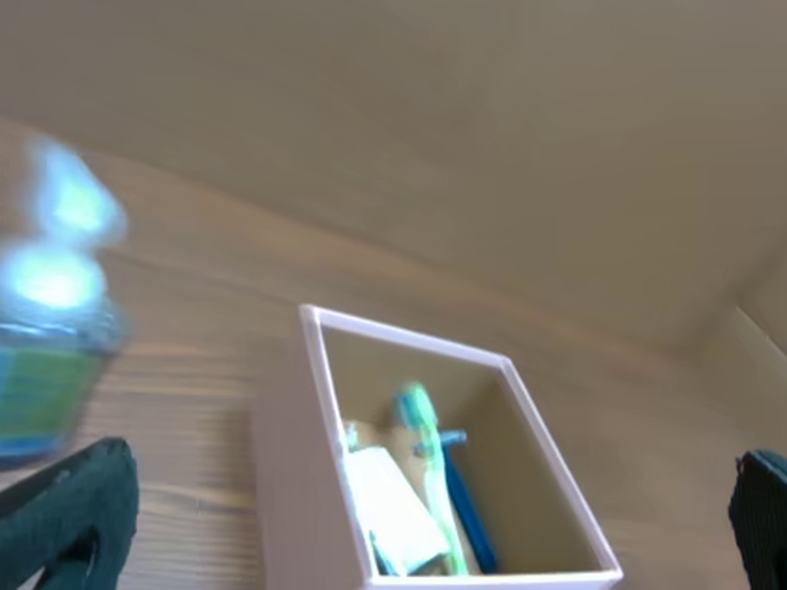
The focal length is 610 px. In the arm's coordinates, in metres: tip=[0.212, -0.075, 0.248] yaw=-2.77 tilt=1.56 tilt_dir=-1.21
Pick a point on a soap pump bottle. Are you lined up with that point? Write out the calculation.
Soap pump bottle: at (21, 319)
Spot straight below the gripper: below the picture
Gap right in the picture ≈ -0.112 m
Gap up in the picture ≈ 0.157 m
Picture right, in the arm's axes = (cos(yaw), sin(yaw)) = (cos(-2.77), sin(-2.77)) = (-0.932, -0.363)
Picture up, in the arm's axes = (-sin(yaw), cos(yaw)) = (0.363, -0.932)
Move = gap right × picture right + gap up × picture up = -0.112 × (-0.932, -0.363) + 0.157 × (0.363, -0.932) = (0.161, -0.106) m
Target = tip + move = (0.212, -0.075) + (0.161, -0.106) = (0.373, -0.181) m
Distance to move = √(0.161² + (-0.106)²) = 0.193 m
Lined up (within 0.02 m)? 0.193 ≥ 0.02, so no
